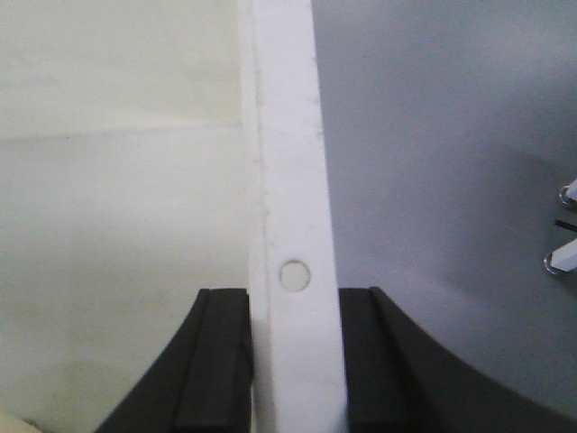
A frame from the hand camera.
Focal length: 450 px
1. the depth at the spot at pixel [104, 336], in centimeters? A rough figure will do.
Around 30 cm.
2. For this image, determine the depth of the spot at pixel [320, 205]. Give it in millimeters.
Around 104 mm.
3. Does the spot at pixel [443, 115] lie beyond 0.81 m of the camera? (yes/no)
Yes.
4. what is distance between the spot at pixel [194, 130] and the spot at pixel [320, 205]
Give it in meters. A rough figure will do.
Around 0.23 m.
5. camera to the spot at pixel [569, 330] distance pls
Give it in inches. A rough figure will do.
Around 43 in.
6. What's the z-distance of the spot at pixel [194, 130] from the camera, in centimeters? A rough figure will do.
Around 32 cm.
